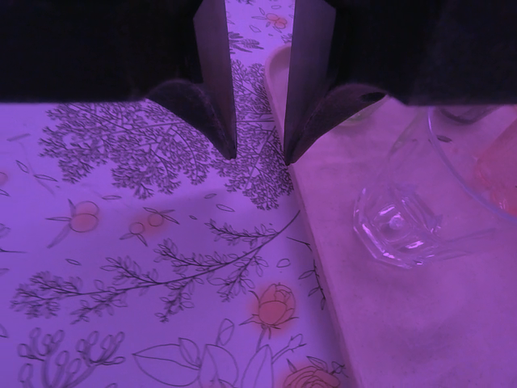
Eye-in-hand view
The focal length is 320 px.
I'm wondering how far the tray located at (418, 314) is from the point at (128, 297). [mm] Approx. 131 mm
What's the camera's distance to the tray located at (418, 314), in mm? Approx. 149 mm
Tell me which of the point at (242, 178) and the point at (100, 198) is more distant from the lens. The point at (242, 178)
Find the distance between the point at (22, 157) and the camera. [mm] Approx. 146 mm
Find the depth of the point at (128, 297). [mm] Approx. 129 mm
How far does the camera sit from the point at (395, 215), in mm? Approx. 171 mm
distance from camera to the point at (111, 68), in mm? Approx. 33 mm
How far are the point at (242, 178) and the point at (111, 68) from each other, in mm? Approx. 135 mm
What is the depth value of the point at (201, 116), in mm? Approx. 91 mm
